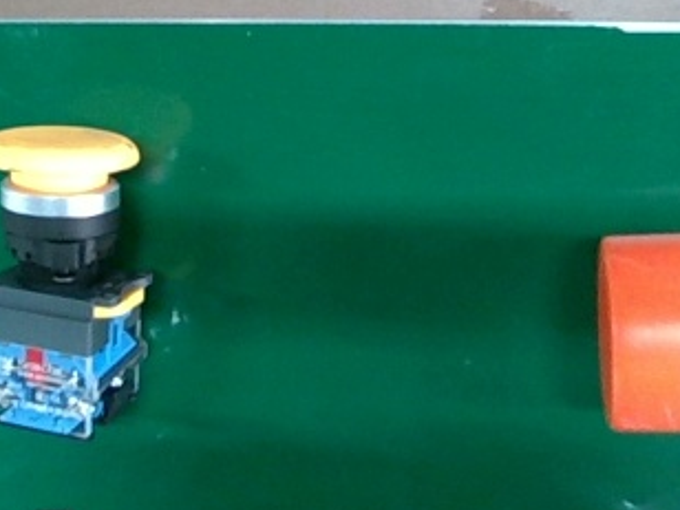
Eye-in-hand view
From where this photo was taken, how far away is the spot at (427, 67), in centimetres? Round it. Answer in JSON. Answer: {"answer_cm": 21}
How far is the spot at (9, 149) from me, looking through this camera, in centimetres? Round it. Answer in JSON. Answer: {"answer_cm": 22}
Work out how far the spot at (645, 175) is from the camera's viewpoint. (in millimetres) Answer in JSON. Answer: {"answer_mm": 208}
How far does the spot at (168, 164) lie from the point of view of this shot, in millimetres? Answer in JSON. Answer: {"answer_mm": 234}
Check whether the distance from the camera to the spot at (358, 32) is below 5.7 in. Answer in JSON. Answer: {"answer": false}
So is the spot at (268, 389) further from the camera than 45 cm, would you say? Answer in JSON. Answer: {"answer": false}
